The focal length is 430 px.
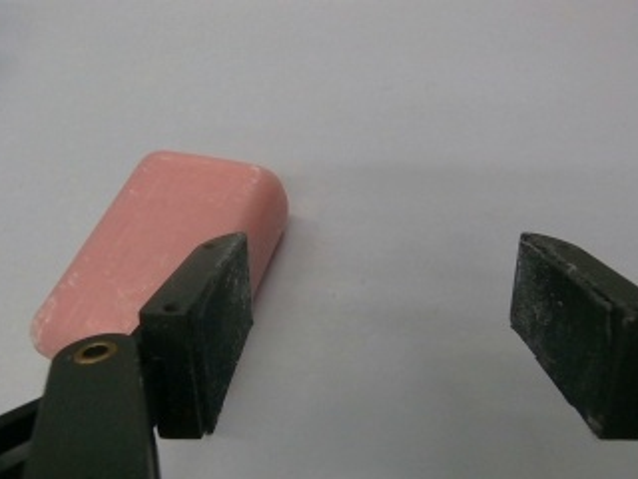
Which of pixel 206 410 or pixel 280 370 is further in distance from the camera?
pixel 280 370

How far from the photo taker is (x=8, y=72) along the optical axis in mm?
253

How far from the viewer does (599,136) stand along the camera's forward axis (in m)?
0.160

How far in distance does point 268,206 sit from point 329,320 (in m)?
0.042

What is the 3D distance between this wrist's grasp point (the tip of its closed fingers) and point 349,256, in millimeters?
41

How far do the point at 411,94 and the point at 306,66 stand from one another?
56 mm

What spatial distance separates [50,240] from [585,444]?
0.651 feet

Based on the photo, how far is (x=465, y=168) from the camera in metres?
0.164

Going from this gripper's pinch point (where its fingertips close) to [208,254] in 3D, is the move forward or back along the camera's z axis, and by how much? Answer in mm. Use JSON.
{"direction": "back", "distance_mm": 22}

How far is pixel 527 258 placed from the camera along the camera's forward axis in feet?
0.296

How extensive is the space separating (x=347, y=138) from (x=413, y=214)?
0.047 m

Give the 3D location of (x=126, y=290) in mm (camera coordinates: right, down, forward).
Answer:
(-48, 13, 112)

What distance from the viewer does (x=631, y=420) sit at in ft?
0.217

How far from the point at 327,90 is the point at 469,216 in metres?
0.091

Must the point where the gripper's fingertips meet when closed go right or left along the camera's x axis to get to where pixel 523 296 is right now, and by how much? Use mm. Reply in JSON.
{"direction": "right", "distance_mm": 29}

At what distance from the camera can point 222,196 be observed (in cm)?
13.9

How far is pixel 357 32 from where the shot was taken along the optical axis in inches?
8.63

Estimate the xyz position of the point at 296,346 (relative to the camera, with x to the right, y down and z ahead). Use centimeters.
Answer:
(-0.7, 3.4, 13.8)

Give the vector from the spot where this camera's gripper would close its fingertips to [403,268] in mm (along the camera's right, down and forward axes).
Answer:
(12, 3, 35)

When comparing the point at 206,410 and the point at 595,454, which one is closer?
the point at 206,410

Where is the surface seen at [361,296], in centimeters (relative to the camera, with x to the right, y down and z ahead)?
(1.4, 1.9, 14.3)

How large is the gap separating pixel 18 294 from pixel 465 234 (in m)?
0.165

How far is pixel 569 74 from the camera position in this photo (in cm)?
18.0

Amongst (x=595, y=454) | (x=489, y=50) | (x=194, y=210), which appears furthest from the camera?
(x=489, y=50)

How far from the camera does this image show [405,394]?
12.5 centimetres

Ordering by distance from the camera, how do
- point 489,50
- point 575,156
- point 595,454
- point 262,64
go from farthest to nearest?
point 262,64
point 489,50
point 575,156
point 595,454
